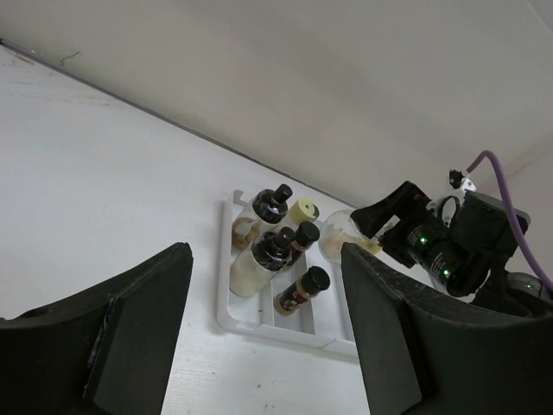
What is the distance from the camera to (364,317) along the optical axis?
0.109 m

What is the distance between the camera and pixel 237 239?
1.950 ft

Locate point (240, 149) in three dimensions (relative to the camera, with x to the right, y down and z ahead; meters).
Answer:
(-0.090, -0.149, 0.798)

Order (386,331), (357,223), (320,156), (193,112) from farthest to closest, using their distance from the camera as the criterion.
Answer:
(320,156), (193,112), (357,223), (386,331)

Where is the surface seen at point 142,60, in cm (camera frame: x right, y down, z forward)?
(-25.8, -28.7, 63.3)

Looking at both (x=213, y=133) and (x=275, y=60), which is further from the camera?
(x=213, y=133)

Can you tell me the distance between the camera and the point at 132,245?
491 mm

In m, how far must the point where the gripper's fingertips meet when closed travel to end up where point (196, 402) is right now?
0.355

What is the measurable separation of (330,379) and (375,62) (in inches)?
23.40

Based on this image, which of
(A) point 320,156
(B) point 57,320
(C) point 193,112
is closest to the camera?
(B) point 57,320

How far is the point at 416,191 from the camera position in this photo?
47.9 cm

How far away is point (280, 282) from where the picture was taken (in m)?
0.607

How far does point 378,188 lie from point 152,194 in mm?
606

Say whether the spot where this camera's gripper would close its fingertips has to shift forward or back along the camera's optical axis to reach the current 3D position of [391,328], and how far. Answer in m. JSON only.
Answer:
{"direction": "back", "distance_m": 0.066}

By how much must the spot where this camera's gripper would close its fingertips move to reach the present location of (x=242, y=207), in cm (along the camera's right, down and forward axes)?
(-6.7, -2.5, 52.3)

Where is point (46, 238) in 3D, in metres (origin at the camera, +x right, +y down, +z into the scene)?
(-0.299, 0.033, 0.430)

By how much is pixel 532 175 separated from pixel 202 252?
87.4 centimetres

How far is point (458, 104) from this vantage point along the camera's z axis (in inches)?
29.72

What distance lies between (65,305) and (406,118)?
80.9cm

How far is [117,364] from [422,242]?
42.7cm

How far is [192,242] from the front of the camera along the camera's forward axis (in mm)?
555

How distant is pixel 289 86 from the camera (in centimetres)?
69.4

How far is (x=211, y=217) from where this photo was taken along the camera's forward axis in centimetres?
61.3

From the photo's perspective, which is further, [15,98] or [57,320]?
[15,98]

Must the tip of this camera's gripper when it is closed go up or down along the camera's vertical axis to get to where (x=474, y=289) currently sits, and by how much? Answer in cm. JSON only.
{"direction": "down", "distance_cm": 7.2}

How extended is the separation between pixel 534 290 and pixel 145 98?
2.335 feet

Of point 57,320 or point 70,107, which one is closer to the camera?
point 57,320
